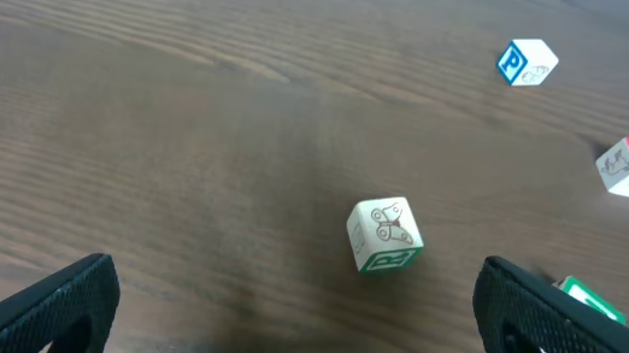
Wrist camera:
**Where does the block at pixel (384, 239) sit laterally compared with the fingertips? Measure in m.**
Right: 0.049 m.

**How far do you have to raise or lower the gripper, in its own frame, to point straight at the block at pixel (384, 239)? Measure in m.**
Down: 0.065 m.

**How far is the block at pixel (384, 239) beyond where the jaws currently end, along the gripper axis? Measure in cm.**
9.0 cm.

